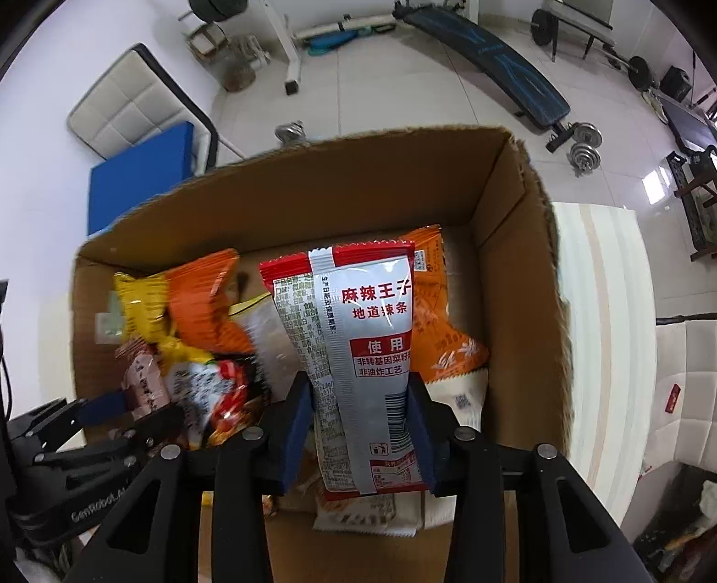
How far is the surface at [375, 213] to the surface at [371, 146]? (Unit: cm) The distance is about 6.2 cm.
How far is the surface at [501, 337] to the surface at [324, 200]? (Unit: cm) The distance is about 12.6 cm.
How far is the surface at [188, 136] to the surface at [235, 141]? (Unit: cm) The distance is about 69.9 cm.
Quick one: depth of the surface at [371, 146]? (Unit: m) That's 0.111 m.
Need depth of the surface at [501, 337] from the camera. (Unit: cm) The surface at [501, 337] sits about 14.3 cm away.
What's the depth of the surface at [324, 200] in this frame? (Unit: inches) About 6.0 in.
